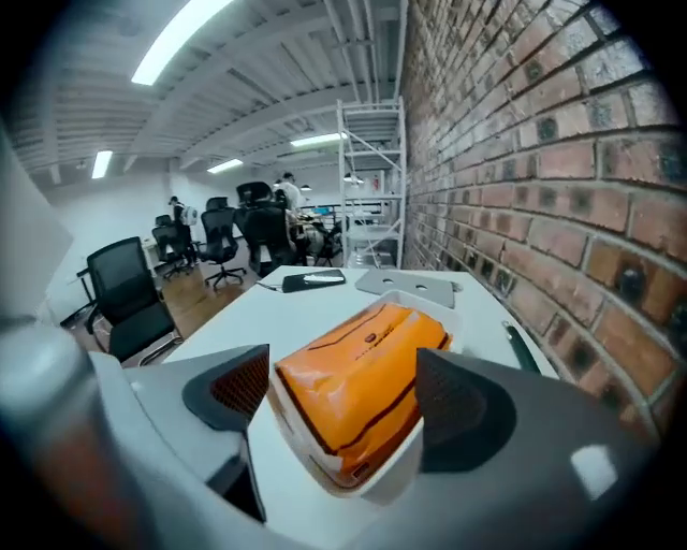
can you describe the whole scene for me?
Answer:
a gripper is reaching over a white table, with its two dark-padded fingers on either side of an orange package sitting in a white tray. a dark phone-like item, a flat grey piece with holes and a dark pen-like object are also on the table. behind it there's an office with black chairs, a couple of people, a white metal rack and a brick wall on the right.
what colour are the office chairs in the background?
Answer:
black
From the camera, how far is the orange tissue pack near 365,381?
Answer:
9.7 cm
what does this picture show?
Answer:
a wide-angle view from a gripper over a white table in an office, with a wrapped package in a tray between its fingers.
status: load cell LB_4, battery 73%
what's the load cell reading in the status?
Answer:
LB_4
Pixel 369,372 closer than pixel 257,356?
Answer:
Nope
